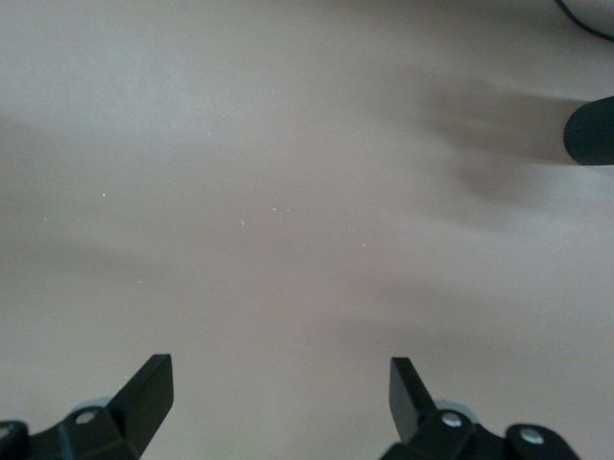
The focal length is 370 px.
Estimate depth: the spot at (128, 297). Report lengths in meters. 0.602 m
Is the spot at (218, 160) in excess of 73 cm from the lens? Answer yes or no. No
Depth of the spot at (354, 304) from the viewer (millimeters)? 604 mm
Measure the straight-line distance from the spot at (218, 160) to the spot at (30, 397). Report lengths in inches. 20.5 in
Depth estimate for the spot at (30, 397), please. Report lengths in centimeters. 62.8 cm
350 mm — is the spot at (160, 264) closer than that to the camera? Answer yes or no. No
